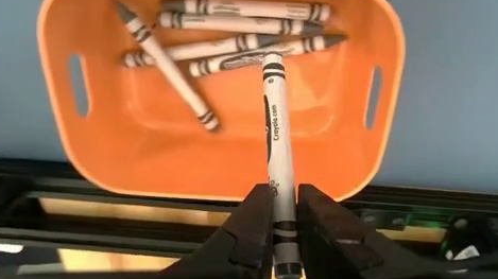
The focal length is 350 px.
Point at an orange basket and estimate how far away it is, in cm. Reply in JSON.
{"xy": [225, 159], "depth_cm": 20.2}
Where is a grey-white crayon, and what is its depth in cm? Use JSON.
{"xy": [276, 138], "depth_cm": 11.4}
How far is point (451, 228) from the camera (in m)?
0.252
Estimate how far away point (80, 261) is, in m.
0.301
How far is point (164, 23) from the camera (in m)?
0.189
